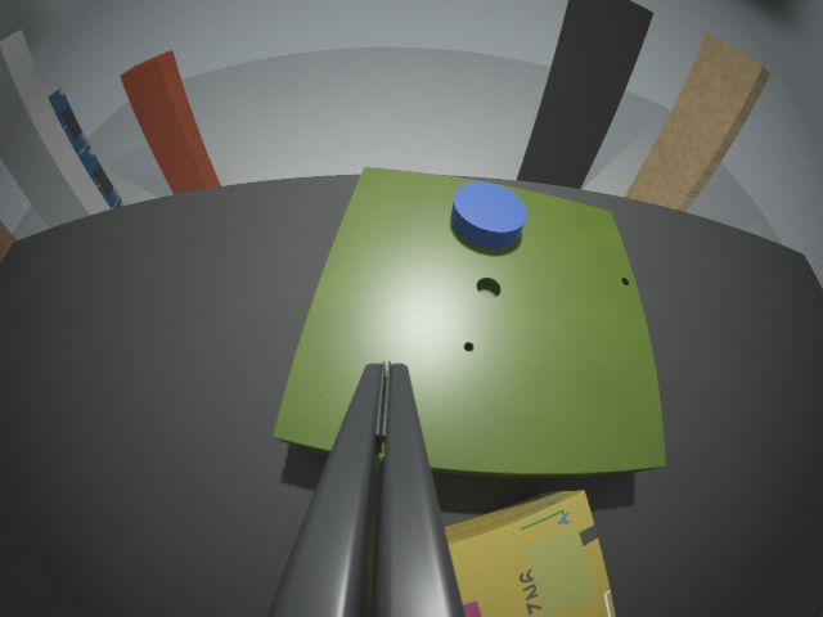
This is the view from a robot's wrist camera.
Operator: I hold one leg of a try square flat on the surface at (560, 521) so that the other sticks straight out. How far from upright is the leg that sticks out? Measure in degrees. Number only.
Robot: 0
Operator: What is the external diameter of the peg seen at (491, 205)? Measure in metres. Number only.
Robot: 0.05
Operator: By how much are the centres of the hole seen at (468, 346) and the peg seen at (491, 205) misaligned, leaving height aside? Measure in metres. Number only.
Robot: 0.10
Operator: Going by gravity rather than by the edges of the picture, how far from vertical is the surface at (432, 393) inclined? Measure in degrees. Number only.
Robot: 90
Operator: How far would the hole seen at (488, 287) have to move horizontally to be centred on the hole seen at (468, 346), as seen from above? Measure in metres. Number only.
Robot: 0.04
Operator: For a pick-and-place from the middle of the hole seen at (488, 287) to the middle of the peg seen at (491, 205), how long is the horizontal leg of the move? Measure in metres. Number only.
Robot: 0.06
